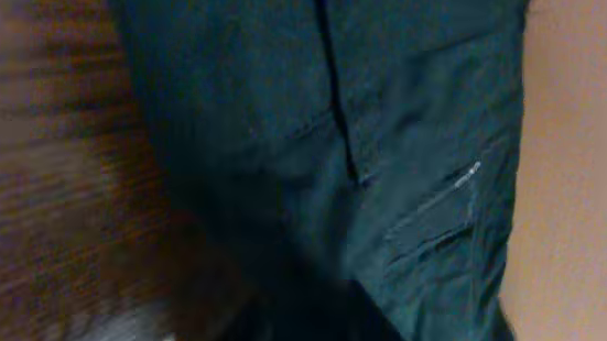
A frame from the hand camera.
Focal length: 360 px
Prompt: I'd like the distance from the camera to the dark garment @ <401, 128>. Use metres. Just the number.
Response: 0.176

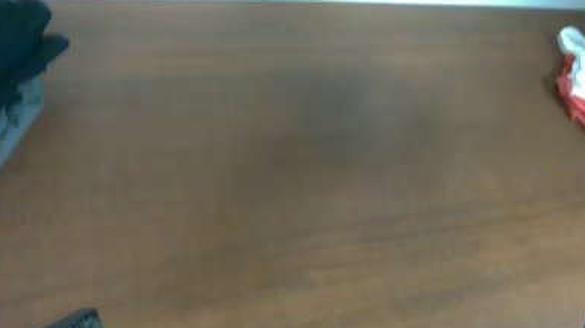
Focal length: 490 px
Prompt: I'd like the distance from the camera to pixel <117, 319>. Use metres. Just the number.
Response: 0.396

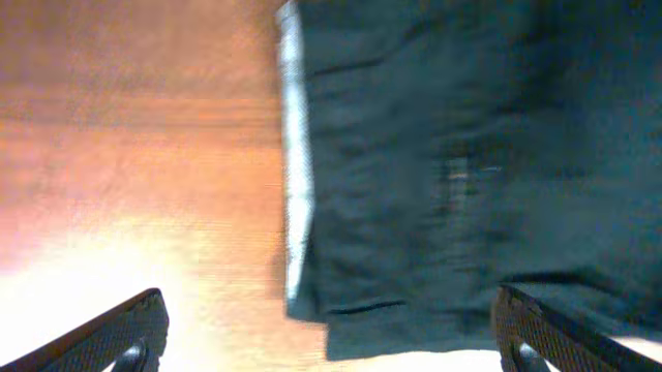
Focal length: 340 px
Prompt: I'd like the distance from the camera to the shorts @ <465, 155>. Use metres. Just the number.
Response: 0.233

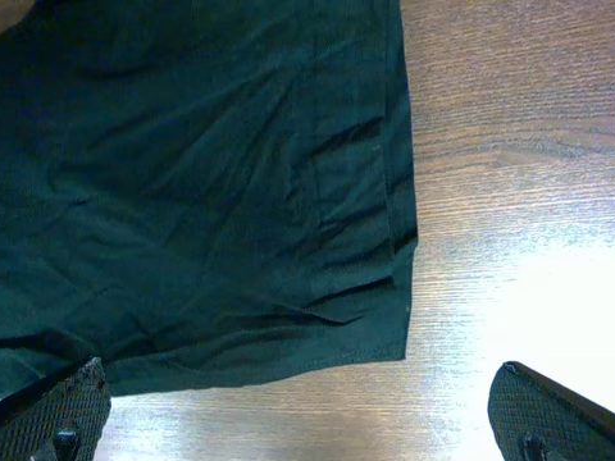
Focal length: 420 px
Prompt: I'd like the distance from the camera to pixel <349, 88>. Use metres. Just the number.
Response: 0.272

